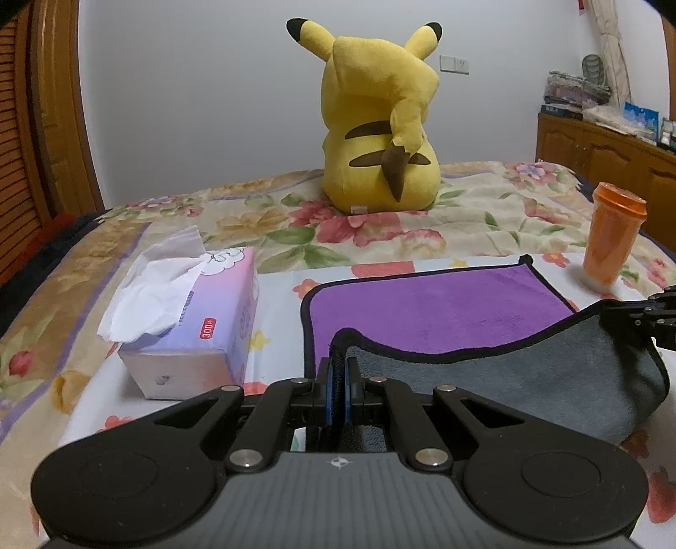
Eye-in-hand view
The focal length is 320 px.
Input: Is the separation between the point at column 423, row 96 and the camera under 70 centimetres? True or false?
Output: True
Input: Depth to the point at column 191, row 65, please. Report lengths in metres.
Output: Close to 1.09 metres.
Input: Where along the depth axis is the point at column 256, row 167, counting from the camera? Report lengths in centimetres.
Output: 146 centimetres from the camera.
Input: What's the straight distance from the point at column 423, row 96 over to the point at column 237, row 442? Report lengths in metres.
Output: Looks like 0.57 metres.
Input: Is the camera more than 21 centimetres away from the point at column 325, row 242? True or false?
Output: True
